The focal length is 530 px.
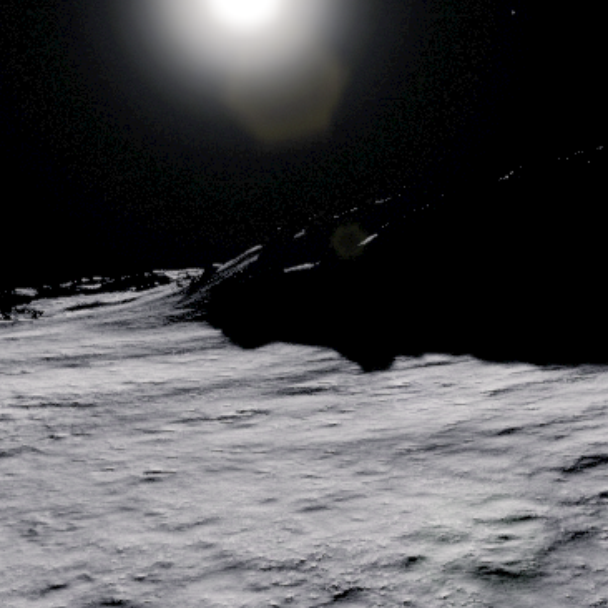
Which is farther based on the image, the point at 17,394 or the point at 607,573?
the point at 17,394

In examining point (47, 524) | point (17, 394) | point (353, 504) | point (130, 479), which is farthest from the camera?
point (17, 394)

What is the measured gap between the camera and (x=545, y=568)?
25.6ft

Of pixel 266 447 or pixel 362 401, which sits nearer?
pixel 266 447

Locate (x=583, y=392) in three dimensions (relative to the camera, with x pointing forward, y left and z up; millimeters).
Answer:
(15866, -8982, -2908)

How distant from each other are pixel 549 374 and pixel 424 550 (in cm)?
1198

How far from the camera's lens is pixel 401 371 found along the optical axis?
76.7 ft

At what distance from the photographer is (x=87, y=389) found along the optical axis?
2758 centimetres

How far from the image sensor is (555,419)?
14.1 m

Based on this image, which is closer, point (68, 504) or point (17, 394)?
point (68, 504)

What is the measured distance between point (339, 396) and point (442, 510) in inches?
415

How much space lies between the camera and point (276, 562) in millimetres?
9185

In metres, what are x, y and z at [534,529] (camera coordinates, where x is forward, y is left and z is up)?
(9.03, -4.16, -4.09)

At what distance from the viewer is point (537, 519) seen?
369 inches

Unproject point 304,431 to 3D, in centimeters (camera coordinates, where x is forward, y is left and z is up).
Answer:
(1683, -14, -407)

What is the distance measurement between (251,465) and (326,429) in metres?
3.23

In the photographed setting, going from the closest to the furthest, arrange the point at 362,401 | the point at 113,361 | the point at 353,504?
the point at 353,504
the point at 362,401
the point at 113,361

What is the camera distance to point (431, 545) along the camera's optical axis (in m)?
9.01

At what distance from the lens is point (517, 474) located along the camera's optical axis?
11355 mm

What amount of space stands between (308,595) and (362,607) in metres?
0.92

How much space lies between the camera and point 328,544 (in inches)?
376

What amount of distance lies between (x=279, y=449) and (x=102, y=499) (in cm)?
461

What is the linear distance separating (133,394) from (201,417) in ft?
22.0
